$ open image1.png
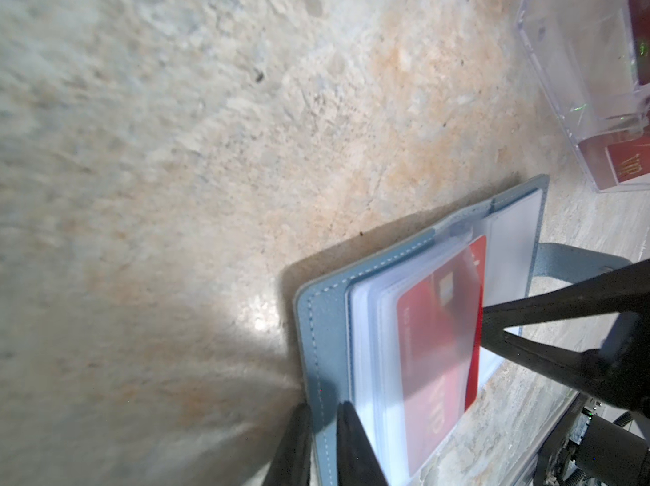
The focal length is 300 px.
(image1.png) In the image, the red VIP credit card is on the right.
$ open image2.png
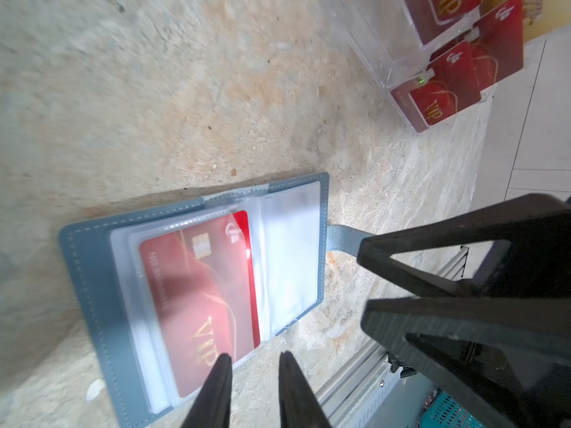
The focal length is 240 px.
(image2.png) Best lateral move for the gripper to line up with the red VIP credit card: left.
